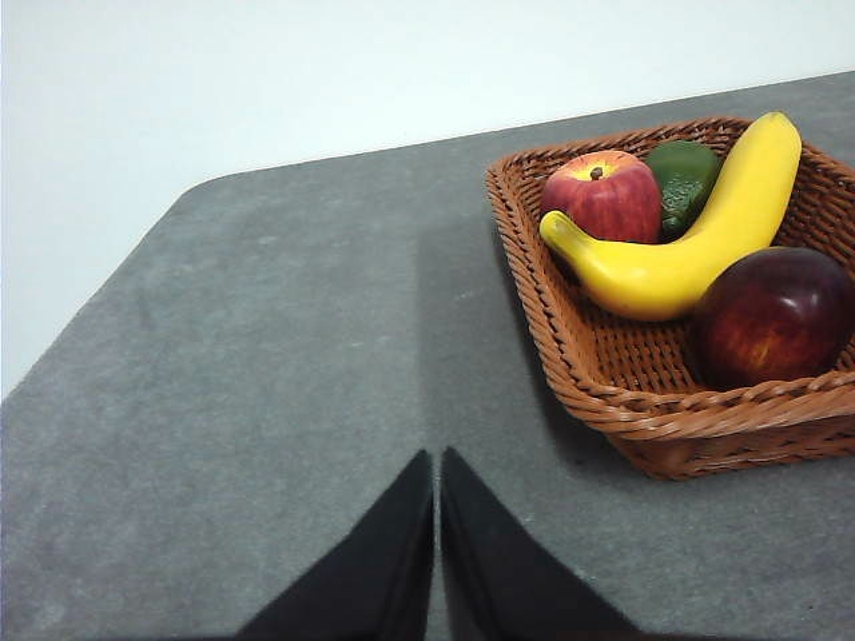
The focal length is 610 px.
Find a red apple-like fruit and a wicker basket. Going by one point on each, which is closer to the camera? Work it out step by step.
Red apple-like fruit: pixel (607, 190), depth ≈ 33.1 cm
Wicker basket: pixel (619, 374), depth ≈ 29.9 cm
Comparison: 29.9 < 33.1
Closer to the camera: wicker basket
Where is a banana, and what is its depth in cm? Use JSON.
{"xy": [636, 281], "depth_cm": 29.8}
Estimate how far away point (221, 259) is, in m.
0.509
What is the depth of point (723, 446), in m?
0.231
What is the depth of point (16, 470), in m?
0.322
